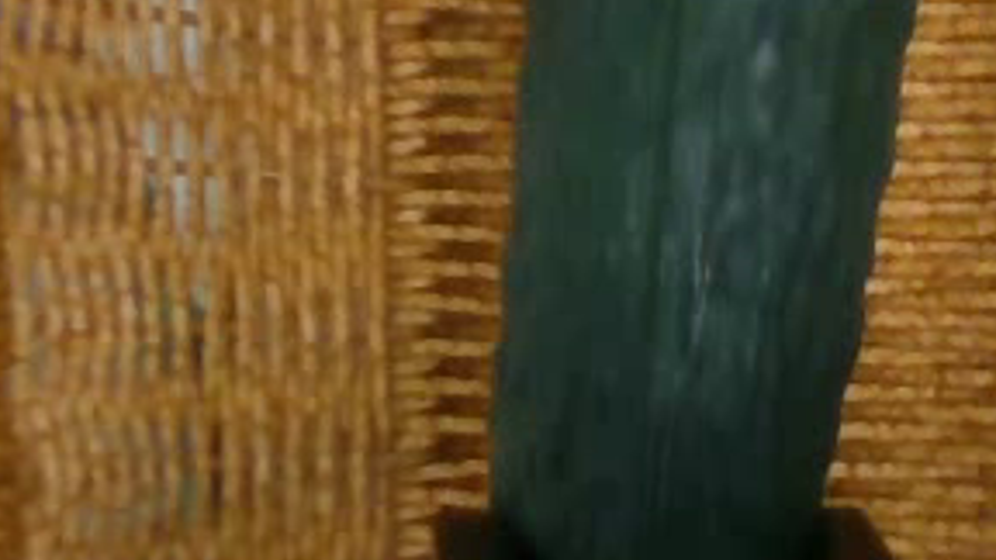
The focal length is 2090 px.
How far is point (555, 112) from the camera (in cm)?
18.4
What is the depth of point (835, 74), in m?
0.174
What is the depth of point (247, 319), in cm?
30.2
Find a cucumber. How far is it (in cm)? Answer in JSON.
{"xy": [714, 191], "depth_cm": 17.5}
